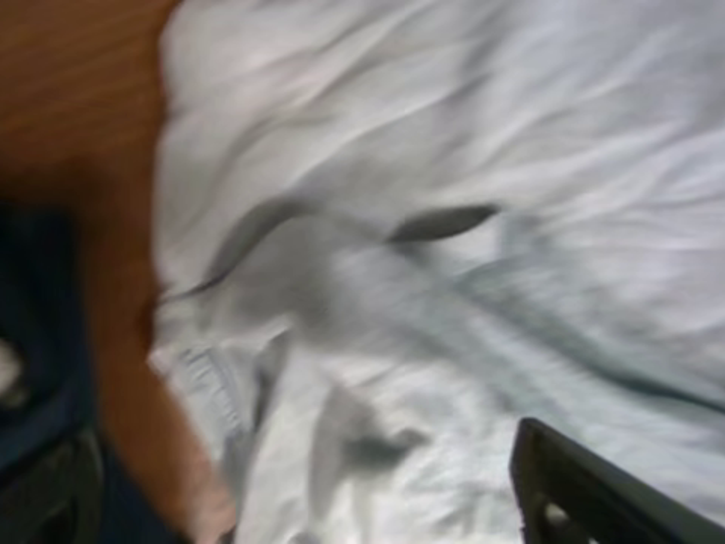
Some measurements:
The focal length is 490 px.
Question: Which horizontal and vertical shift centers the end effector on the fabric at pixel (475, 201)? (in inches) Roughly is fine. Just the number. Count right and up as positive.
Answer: 2, 1

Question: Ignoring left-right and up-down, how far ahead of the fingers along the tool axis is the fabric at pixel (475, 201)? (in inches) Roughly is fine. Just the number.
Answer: 4

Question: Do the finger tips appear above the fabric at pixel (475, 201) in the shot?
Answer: no

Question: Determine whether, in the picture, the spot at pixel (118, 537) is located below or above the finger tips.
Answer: below

